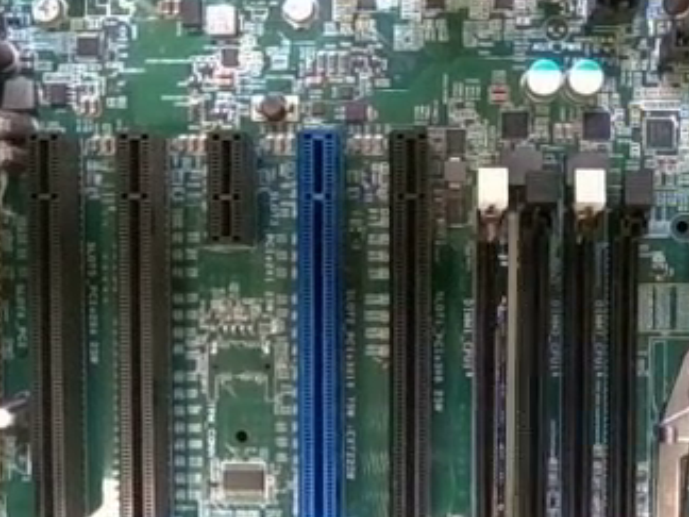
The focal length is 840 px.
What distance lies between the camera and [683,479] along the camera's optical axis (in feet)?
0.604

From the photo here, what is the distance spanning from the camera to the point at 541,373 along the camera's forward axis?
0.189 metres

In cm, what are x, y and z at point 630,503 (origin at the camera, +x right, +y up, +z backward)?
(6.6, -5.7, -18.5)

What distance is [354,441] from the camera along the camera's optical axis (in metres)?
0.195

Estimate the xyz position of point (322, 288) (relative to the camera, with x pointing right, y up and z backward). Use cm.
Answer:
(-0.5, -0.7, -19.0)

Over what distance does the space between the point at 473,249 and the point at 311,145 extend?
4.4cm

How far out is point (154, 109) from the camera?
0.670 ft

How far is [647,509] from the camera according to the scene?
185mm

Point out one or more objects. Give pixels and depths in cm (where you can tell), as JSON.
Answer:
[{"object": "motherboard", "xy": [251, 439], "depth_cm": 19.9}, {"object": "ram", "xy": [511, 439]}]

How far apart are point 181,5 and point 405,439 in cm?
11.3

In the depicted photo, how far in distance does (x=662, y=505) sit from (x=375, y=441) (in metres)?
0.069

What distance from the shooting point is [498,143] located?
19.4 cm

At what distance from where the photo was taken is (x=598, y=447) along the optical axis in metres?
0.187

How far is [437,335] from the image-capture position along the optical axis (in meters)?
0.194

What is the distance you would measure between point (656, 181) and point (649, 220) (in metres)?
0.014
